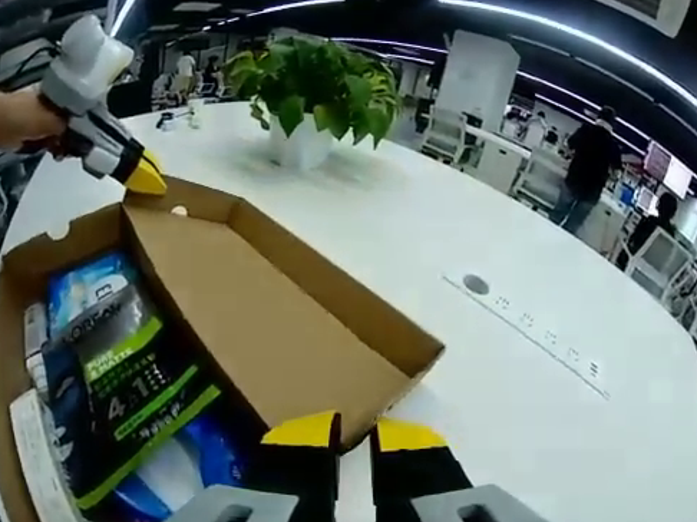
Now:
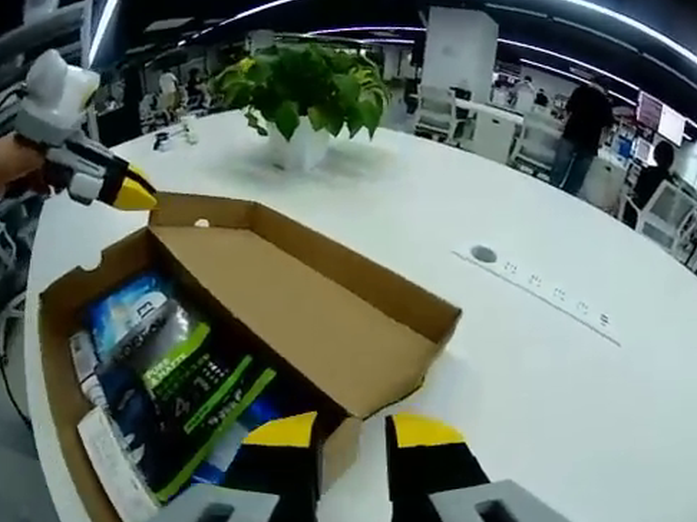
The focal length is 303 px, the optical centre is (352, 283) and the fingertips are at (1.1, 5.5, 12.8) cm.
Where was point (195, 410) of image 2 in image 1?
[129, 416]
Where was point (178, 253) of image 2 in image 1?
[143, 237]
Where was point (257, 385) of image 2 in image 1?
[198, 402]
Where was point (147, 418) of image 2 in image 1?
[80, 413]
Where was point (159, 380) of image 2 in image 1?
[100, 374]
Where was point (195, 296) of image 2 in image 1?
[152, 286]
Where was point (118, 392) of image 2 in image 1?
[59, 377]
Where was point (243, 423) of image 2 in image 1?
[179, 440]
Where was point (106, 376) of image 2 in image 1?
[52, 356]
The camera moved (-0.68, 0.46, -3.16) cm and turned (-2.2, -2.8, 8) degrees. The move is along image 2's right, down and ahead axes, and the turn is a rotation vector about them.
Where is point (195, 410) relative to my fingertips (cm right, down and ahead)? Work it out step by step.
Same point in image 1: (129, 416)
Lens distortion: too large to triangulate
Estimated depth: about 16.5 cm
Right of the camera: about -10.2 cm
Down from the camera: about 8.3 cm
Offset = (right, down, depth) - fingertips = (-10.2, 8.3, 16.5) - (1.1, 5.5, 12.8) = (-11.3, 2.8, 3.7) cm
Would closing now pinch that exact spot? no
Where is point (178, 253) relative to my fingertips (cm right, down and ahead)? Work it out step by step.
Same point in image 1: (143, 237)
Lens distortion: too large to triangulate
Estimated depth: about 24.1 cm
Right of the camera: about -15.7 cm
Down from the camera: about -2.7 cm
Offset = (right, down, depth) - fingertips = (-15.7, -2.7, 24.1) - (1.1, 5.5, 12.8) = (-16.8, -8.2, 11.3) cm
Would closing now pinch that exact spot? no
